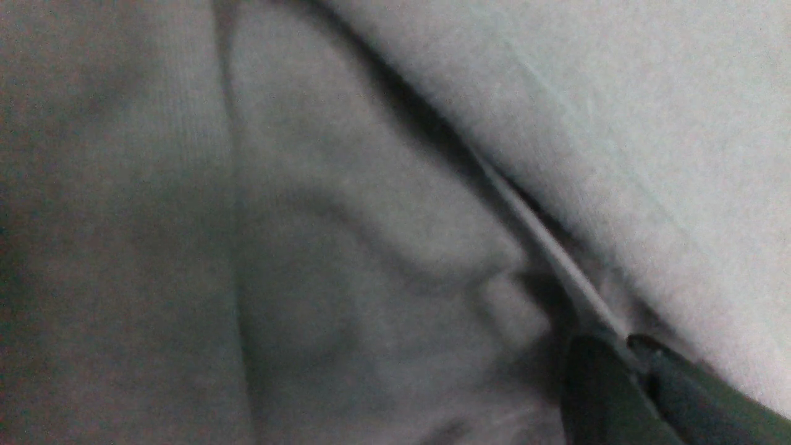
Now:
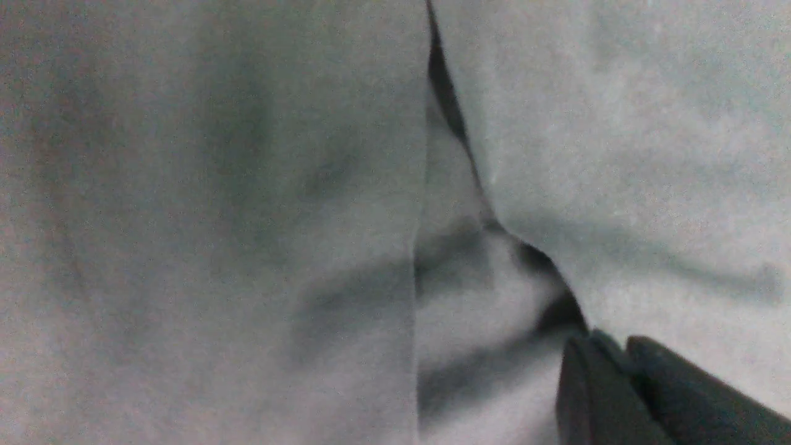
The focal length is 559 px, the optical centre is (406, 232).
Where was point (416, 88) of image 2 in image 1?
[217, 287]
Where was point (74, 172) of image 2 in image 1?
out of view
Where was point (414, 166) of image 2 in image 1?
[235, 407]
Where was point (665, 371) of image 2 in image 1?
on the gripper
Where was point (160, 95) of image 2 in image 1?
out of view
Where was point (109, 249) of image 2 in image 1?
out of view
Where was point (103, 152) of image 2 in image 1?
out of view
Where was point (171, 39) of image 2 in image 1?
out of view
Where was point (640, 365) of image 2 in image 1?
on the gripper
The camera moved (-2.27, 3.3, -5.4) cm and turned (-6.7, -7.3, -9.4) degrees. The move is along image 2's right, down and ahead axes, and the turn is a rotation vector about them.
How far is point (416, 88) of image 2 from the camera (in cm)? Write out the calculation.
In image 1: (217, 287)
Lens distortion: small
Without the rotation = (217, 287) rotated by (6.7, 7.3, 9.4) degrees = (293, 196)
Disparity in x = 293 - 416 = -123 px
Pixels from centre = 293 - 406 = -113 px
Depth = (focal length × move right - pixels from centre × move ahead) / disparity = (559 × (-2.27) - (-113) × (-5.4)) / (-123) = (-1268.93 - 610.2) / (-123) = -1879.13 / (-123) = 15.3 cm
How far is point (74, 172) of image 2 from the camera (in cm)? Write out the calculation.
In image 1: out of view, so can't triangulate
Depth by eye ≈ 13.0 cm
